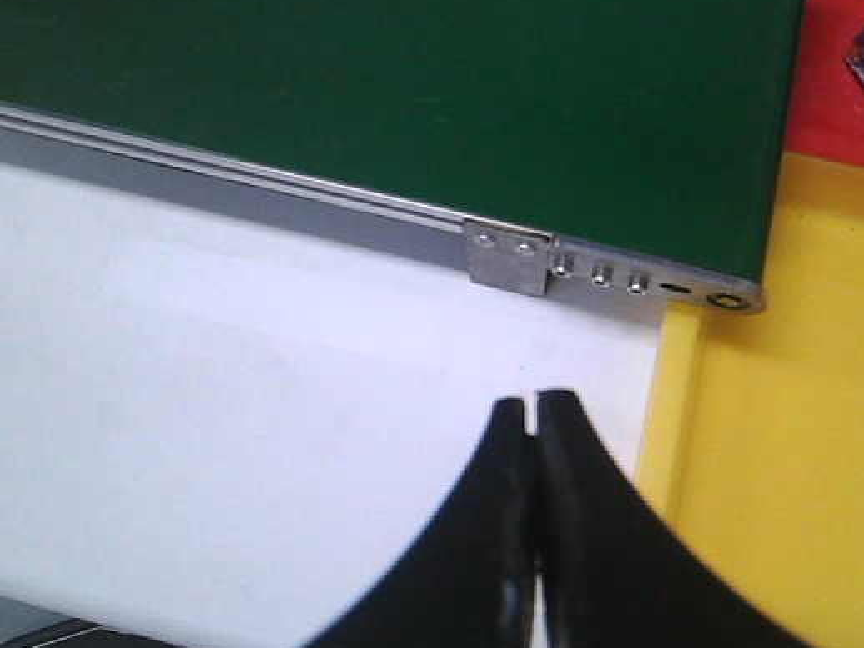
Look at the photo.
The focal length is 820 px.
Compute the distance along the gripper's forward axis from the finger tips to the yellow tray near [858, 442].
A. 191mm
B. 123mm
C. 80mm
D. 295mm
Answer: A
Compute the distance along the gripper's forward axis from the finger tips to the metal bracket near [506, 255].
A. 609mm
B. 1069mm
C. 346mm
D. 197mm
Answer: D
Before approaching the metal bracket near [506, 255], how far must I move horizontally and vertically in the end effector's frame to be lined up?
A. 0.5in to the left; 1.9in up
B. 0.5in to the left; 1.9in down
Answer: B
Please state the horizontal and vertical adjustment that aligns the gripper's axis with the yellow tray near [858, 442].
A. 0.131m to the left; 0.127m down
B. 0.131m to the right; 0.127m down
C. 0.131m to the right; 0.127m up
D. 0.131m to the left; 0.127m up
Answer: B
